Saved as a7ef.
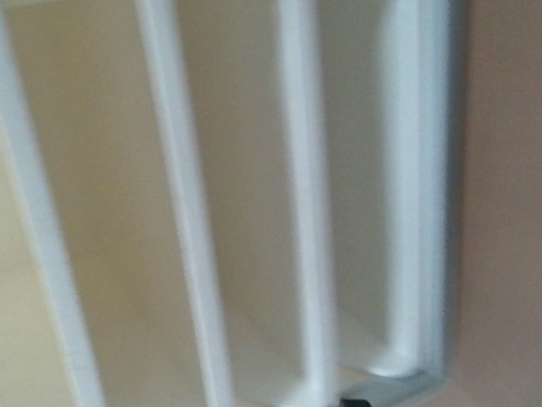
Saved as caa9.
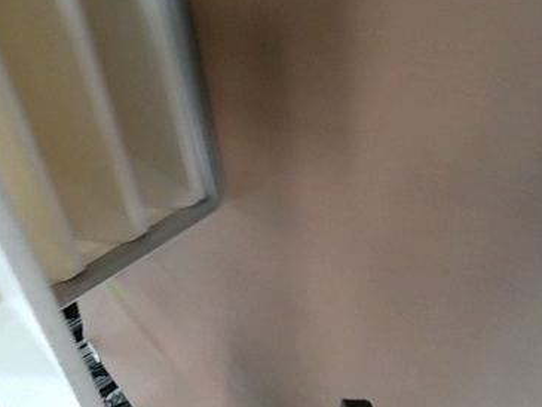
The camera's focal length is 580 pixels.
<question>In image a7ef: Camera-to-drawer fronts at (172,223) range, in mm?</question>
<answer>270 mm</answer>
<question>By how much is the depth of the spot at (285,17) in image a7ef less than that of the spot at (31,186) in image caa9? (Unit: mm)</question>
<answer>141 mm</answer>
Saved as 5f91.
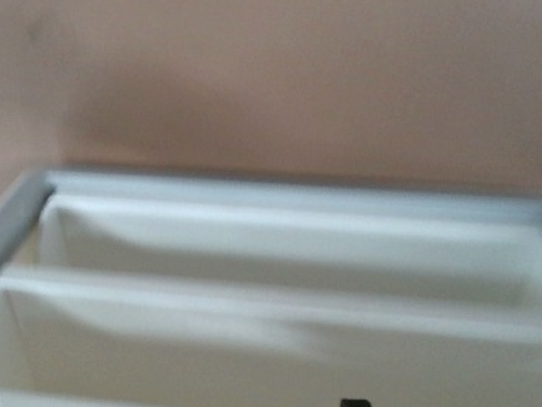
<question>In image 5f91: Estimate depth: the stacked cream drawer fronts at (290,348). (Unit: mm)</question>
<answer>247 mm</answer>
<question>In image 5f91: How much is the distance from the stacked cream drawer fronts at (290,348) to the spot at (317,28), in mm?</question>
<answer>141 mm</answer>
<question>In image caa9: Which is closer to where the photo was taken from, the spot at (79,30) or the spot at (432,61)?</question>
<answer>the spot at (432,61)</answer>
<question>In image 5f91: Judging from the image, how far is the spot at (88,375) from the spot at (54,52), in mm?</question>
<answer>161 mm</answer>
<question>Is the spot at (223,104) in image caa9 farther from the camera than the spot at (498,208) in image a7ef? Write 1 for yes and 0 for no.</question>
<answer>1</answer>
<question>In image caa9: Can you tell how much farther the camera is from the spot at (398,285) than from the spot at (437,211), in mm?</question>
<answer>57 mm</answer>
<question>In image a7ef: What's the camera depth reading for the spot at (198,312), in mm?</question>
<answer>284 mm</answer>
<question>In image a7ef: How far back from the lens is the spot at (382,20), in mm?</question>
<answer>313 mm</answer>
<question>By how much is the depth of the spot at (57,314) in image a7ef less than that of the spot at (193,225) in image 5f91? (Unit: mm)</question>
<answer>67 mm</answer>
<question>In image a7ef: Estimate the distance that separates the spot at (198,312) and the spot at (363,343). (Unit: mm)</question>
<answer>152 mm</answer>
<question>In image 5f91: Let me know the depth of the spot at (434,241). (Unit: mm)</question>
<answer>294 mm</answer>
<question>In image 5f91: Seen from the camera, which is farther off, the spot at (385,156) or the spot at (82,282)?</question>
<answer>the spot at (385,156)</answer>
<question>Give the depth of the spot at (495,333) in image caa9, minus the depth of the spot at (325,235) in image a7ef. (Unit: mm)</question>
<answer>48 mm</answer>
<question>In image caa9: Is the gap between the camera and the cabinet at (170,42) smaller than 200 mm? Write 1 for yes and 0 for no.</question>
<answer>0</answer>
